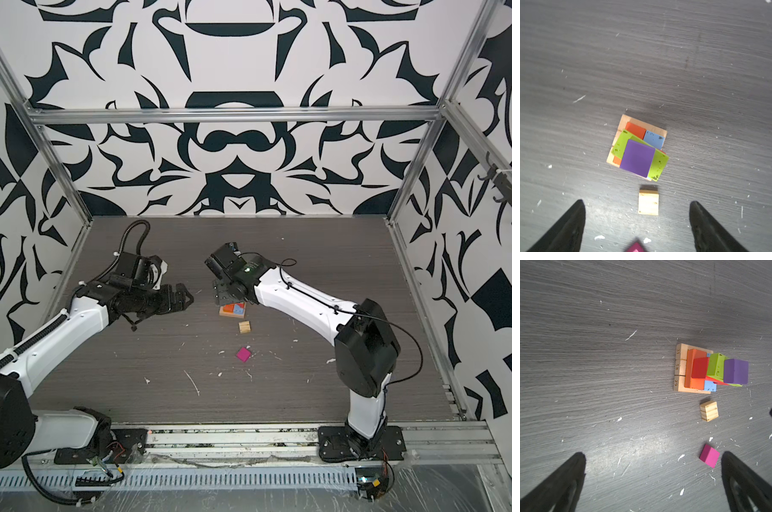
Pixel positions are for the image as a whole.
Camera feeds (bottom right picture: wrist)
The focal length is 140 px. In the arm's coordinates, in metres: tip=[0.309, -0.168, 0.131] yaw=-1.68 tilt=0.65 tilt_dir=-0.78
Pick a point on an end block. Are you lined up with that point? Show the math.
End block: pixel (681, 351)
Going straight down, the gripper lands at: (613, 421)
Offset right in the image ≈ 0.108 m
Offset up in the image ≈ 0.100 m
Image right, in the arm's axes = (cos(yaw), sin(yaw)) = (cos(-1.68), sin(-1.68)) = (-0.109, -0.994)
Image up, in the arm's axes = (-sin(yaw), cos(yaw)) = (0.994, -0.109)
Move = offset right × image right + offset up × image up = 0.108 × (-0.109, -0.994) + 0.100 × (0.994, -0.109) = (0.088, -0.118) m
New position = tip + move = (0.309, -0.168) + (0.088, -0.118) = (0.397, -0.286) m
Length of the move = √(0.088² + (-0.118)²) = 0.147 m
Lined up (within 0.02 m)? 0.147 ≥ 0.02, so no
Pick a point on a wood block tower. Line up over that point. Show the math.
Wood block tower: pixel (710, 369)
Going straight down, the gripper lands at: (613, 421)
Offset right in the image ≈ 0.116 m
Offset up in the image ≈ 0.069 m
Image right, in the arm's axes = (cos(yaw), sin(yaw)) = (cos(-1.68), sin(-1.68)) = (-0.109, -0.994)
Image up, in the arm's axes = (-sin(yaw), cos(yaw)) = (0.994, -0.109)
Move = offset right × image right + offset up × image up = 0.116 × (-0.109, -0.994) + 0.069 × (0.994, -0.109) = (0.056, -0.123) m
New position = tip + move = (0.309, -0.168) + (0.056, -0.123) = (0.365, -0.291) m
Length of the move = √(0.056² + (-0.123)²) = 0.135 m
Lined up already (within 0.02 m)? 0.135 ≥ 0.02, so no
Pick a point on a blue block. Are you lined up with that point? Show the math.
Blue block: pixel (710, 386)
Going straight down, the gripper lands at: (613, 421)
Offset right in the image ≈ 0.157 m
Offset up in the image ≈ 0.046 m
Image right, in the arm's axes = (cos(yaw), sin(yaw)) = (cos(-1.68), sin(-1.68)) = (-0.109, -0.994)
Image up, in the arm's axes = (-sin(yaw), cos(yaw)) = (0.994, -0.109)
Move = offset right × image right + offset up × image up = 0.157 × (-0.109, -0.994) + 0.046 × (0.994, -0.109) = (0.029, -0.161) m
New position = tip + move = (0.309, -0.168) + (0.029, -0.161) = (0.338, -0.329) m
Length of the move = √(0.029² + (-0.161)²) = 0.164 m
Lined up (within 0.02 m)? 0.164 ≥ 0.02, so no
